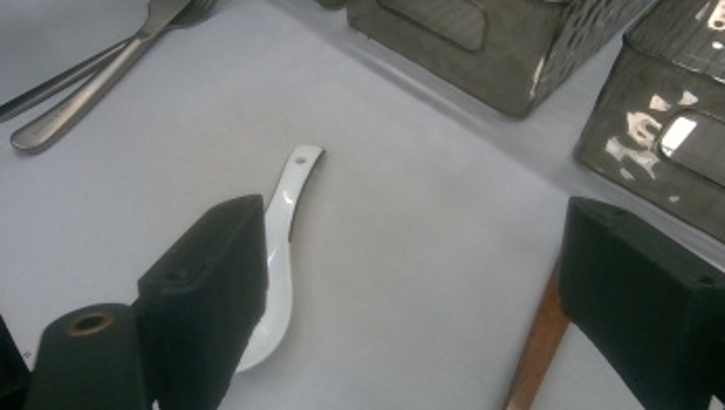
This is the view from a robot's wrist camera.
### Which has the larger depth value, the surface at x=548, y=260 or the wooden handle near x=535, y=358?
That would be the surface at x=548, y=260.

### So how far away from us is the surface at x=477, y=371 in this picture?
Close to 189 millimetres.

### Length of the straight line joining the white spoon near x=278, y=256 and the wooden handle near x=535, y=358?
I get 118 millimetres.

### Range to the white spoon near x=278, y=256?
210 millimetres, roughly.

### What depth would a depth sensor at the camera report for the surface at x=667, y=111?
The depth is 194 millimetres.

